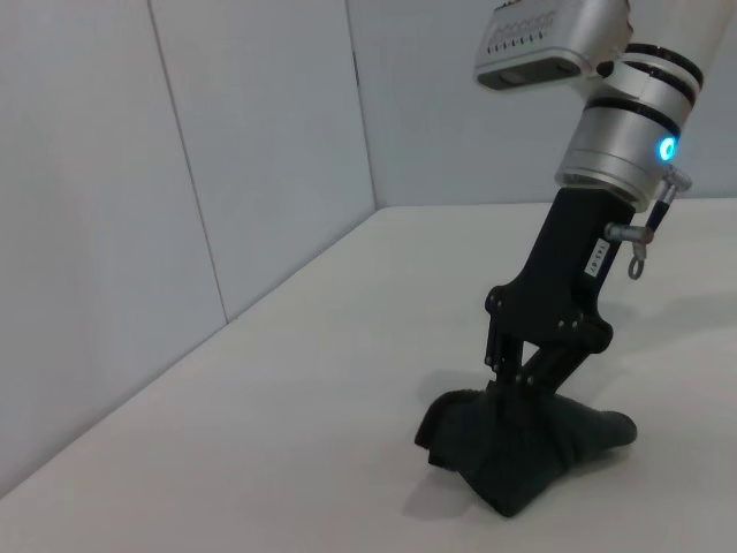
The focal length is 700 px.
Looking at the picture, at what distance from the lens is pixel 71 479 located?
0.499 metres

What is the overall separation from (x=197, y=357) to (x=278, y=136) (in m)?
0.273

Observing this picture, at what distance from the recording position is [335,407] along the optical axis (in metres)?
0.539

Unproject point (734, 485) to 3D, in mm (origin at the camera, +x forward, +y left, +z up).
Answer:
(405, -213, -118)

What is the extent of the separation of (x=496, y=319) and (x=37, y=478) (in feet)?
1.133

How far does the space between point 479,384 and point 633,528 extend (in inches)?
6.92

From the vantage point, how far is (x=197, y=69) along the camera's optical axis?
65.6 centimetres

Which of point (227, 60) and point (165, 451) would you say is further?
point (227, 60)

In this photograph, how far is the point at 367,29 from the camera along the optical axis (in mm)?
918

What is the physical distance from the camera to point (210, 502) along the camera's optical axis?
0.453 metres

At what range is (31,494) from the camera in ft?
1.604

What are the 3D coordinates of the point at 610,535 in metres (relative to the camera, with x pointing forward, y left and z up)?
(0.383, -0.135, -0.138)

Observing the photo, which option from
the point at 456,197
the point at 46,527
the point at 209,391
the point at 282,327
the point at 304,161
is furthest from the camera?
the point at 456,197

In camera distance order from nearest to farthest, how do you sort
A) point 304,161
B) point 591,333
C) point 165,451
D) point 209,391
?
1. point 591,333
2. point 165,451
3. point 209,391
4. point 304,161

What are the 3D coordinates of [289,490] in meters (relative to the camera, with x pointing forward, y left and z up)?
(0.454, 0.046, -0.136)

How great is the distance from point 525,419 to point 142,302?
0.356 metres

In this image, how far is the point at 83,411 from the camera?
56.0cm

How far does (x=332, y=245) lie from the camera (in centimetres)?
90.0

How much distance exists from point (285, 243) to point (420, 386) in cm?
31.5

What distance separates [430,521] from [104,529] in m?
0.204

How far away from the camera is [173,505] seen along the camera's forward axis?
457 millimetres

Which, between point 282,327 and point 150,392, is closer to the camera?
point 150,392

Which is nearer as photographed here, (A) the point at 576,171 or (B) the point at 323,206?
(A) the point at 576,171
